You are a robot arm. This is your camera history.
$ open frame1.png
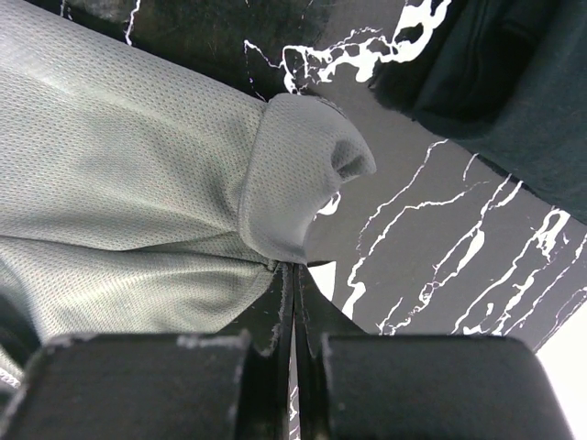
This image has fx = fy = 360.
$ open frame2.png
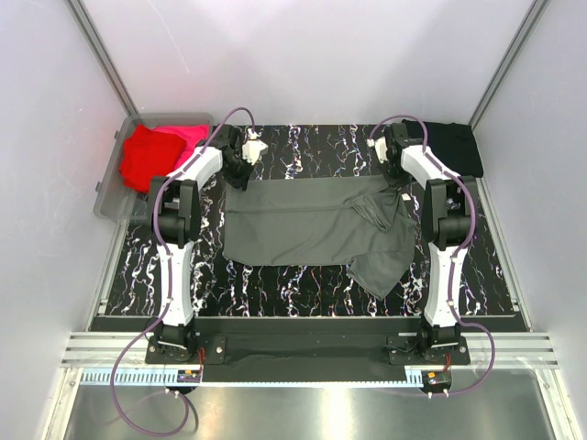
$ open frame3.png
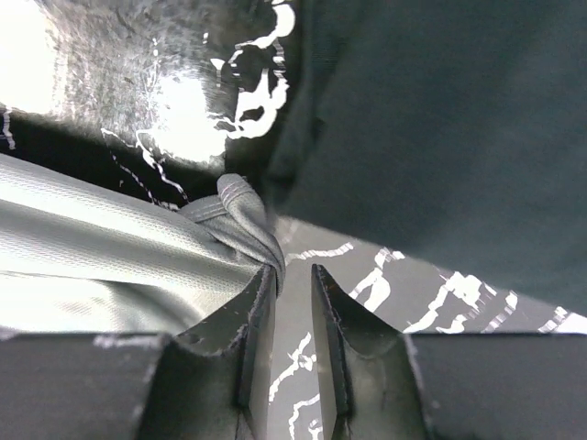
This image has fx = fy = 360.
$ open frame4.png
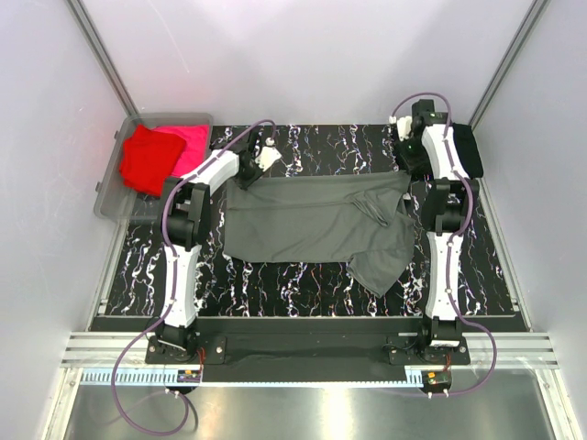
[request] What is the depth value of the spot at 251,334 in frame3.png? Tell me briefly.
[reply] Its depth is about 78 mm.
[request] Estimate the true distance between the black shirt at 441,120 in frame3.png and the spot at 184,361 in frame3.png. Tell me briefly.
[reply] ~113 mm
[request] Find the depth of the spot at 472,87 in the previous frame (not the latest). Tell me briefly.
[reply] Approximately 119 mm.
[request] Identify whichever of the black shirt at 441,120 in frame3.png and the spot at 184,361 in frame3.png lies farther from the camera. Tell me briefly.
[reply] My answer is the black shirt at 441,120 in frame3.png.
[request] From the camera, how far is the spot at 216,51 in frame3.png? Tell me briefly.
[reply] It's 132 mm away.
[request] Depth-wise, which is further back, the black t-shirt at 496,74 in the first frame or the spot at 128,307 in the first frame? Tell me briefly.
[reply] It would be the spot at 128,307 in the first frame.
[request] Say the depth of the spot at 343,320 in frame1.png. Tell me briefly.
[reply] Its depth is about 88 mm.
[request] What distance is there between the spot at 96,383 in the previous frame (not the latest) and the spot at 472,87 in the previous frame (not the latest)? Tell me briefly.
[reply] About 131 mm, straight-line.
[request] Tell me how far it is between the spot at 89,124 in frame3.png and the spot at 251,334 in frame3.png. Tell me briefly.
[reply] About 114 mm.
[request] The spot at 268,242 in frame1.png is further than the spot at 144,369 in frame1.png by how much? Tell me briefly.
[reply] Around 116 mm, I think.
